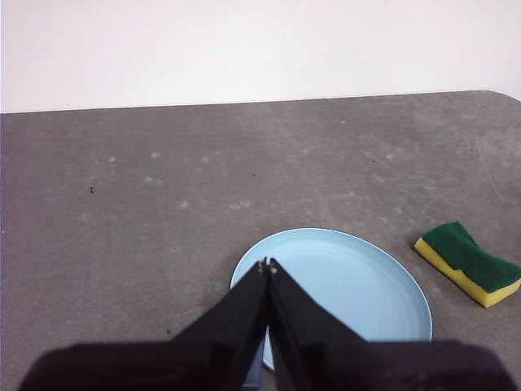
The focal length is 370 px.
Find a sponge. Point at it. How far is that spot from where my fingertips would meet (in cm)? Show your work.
Where the fingertips would meet: pixel (269, 285), depth ≈ 12.3 cm
Sponge: pixel (470, 261), depth ≈ 43.4 cm
Forward = object depth − fingertip depth = 43.4 − 12.3 = 31.1 cm
Right of the fingertips ≈ 23.6 cm
Down from the fingertips ≈ 4.7 cm
Straight-line distance = √(forward² + right² + down²) = √(31.1² + 23.6² + 4.7²) = 39.3 cm
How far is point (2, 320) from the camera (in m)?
0.35
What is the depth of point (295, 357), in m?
0.08
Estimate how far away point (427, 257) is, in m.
0.47
